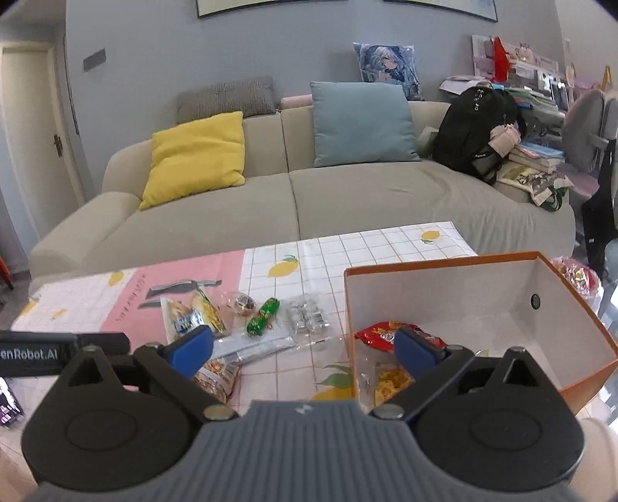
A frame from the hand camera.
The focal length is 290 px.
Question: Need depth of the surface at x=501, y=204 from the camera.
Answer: 29 in

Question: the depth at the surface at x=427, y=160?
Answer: 44 in

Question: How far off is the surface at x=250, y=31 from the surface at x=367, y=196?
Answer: 44 in

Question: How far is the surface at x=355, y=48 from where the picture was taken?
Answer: 45 in

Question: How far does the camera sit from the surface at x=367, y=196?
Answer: 32 in

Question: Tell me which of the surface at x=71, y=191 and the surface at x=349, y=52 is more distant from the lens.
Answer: The surface at x=71, y=191

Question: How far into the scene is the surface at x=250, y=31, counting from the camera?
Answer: 44 in

